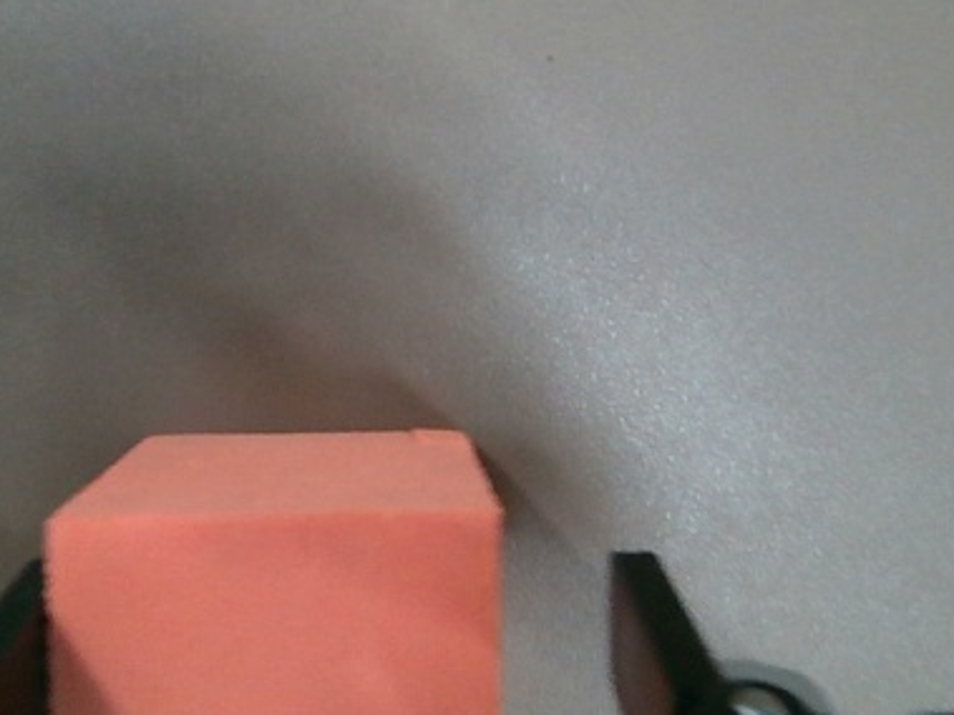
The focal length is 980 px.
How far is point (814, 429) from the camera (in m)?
0.19
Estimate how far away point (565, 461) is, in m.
0.19
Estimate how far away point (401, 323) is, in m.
0.19
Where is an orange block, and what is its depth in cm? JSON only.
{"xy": [273, 605], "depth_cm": 13.0}
